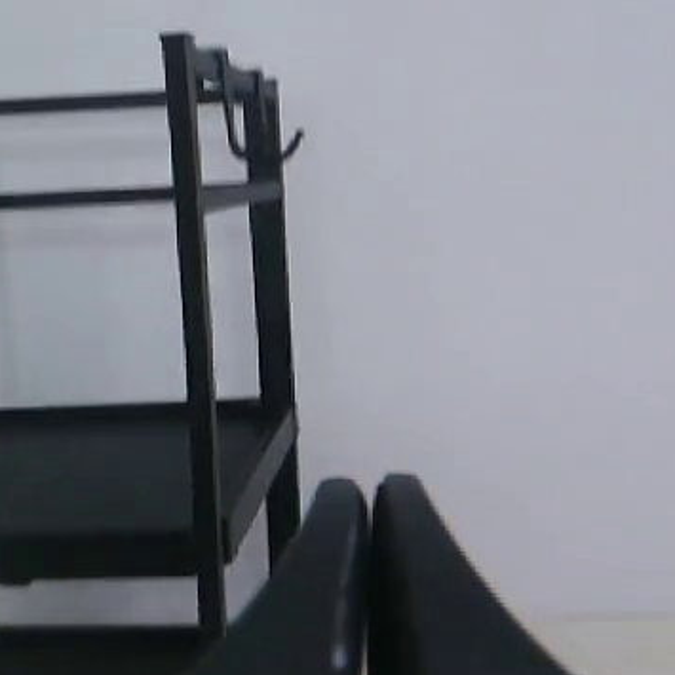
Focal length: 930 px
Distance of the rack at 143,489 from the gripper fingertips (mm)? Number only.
378

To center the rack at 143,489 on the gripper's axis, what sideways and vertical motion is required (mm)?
left by 113, then down by 185

